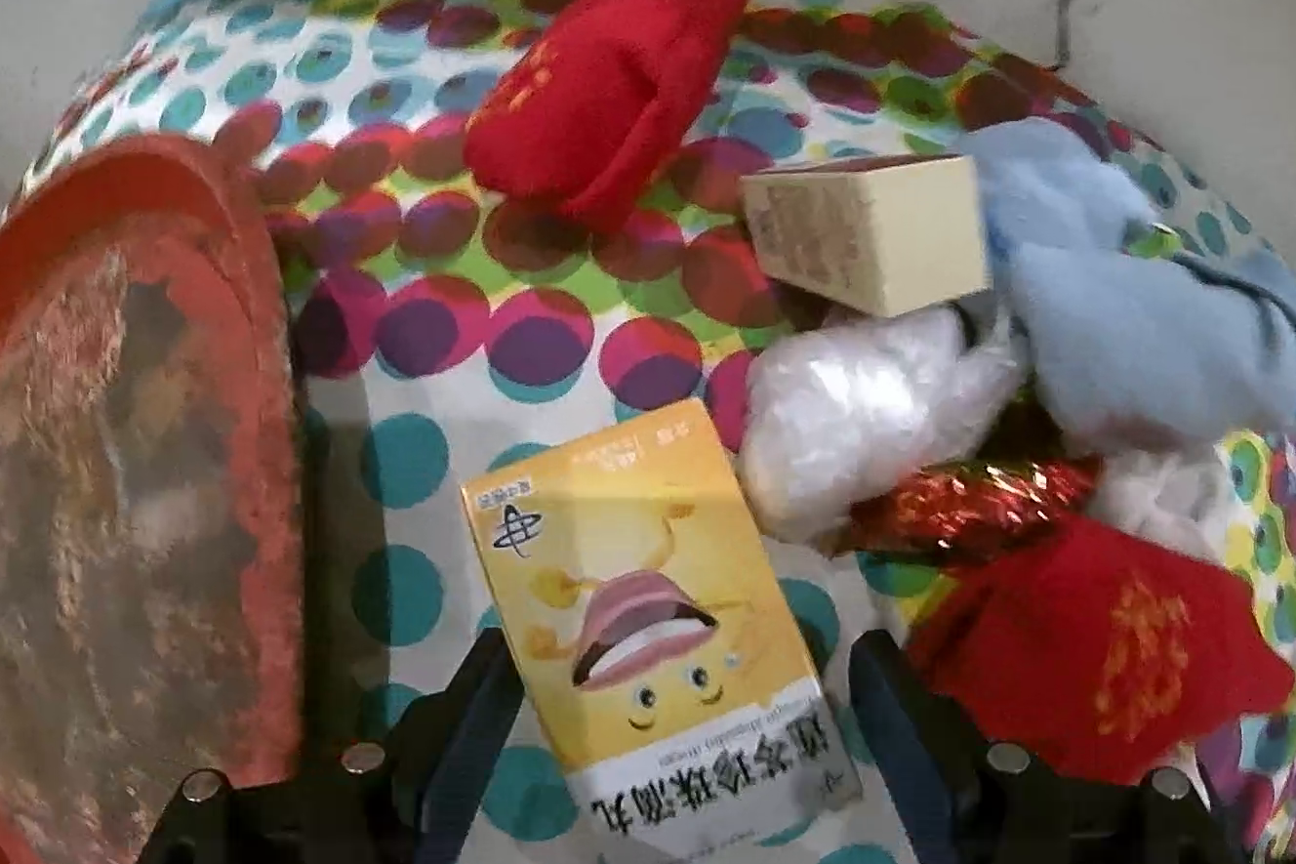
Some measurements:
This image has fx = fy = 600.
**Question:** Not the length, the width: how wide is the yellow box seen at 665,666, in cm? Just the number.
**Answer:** 4.9

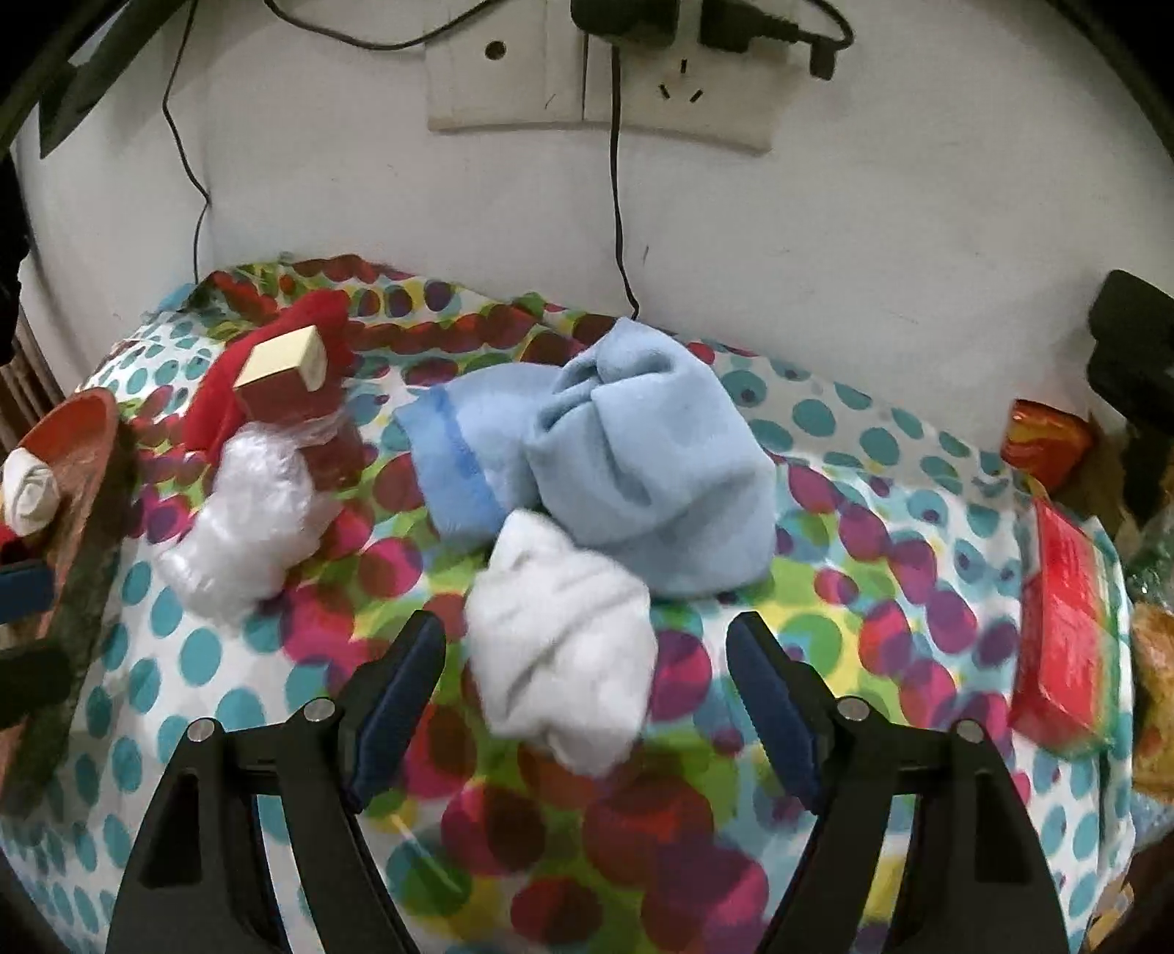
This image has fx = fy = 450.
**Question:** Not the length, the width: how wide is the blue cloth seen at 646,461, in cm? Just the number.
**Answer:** 5.6

